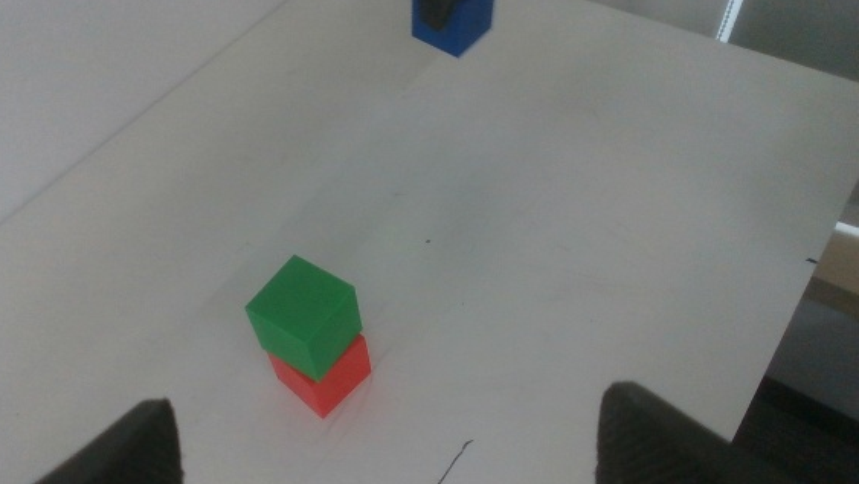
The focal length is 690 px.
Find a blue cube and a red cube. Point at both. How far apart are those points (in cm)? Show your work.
Blue cube: at (470, 26), depth ≈ 48.3 cm
Red cube: at (330, 380), depth ≈ 46.8 cm
Gap in the image plane ≈ 26.3 cm
Depth gap = 48.3 - 46.8 = 1.5 cm
Straight-line distance = √(gap in the image plane² + depth gap²) = √(26.3² + 1.5²) = 26.3 cm
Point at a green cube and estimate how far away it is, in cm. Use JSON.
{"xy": [302, 313], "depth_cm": 41.9}
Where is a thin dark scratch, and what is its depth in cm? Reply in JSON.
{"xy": [452, 463], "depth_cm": 46.9}
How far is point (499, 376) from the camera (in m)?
0.506
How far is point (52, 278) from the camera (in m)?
0.630
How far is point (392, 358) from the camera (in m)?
0.530
